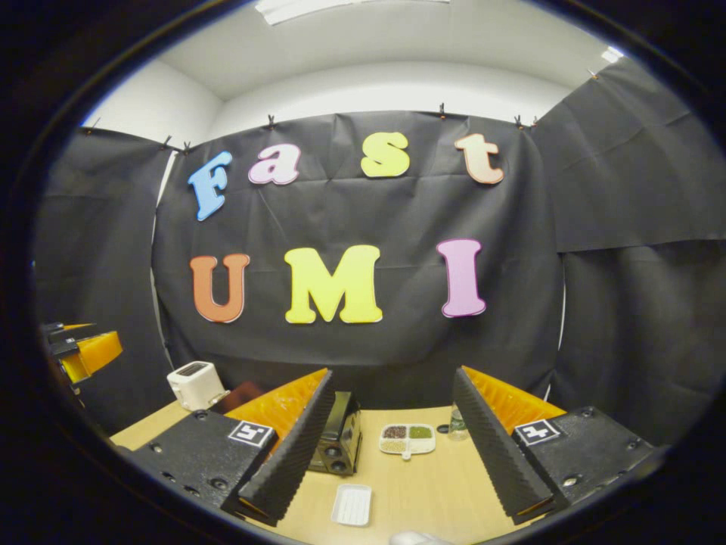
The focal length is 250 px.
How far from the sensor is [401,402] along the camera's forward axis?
78.0 cm

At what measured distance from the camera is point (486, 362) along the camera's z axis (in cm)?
75.4

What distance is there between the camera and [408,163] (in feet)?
2.77

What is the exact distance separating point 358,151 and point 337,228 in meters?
0.38

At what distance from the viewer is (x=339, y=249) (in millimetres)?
842

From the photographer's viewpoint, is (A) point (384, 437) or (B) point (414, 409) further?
(B) point (414, 409)

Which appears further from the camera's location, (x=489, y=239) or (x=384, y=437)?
(x=489, y=239)

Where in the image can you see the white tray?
[352, 504]

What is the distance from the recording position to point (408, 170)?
33.18 inches

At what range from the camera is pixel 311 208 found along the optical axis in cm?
85.2

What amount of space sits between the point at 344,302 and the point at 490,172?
81.3 cm

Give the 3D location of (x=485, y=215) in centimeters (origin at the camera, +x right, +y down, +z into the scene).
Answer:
(44.1, -24.2, 78.8)

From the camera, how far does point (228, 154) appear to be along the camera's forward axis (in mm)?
849

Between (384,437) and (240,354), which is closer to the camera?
(384,437)

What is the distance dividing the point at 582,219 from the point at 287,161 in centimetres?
116.6

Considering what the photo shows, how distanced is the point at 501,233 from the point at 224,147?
4.180 feet

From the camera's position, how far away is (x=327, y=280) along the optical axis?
0.83 meters

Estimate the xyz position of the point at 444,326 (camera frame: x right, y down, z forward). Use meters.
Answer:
(0.275, 0.210, 0.780)
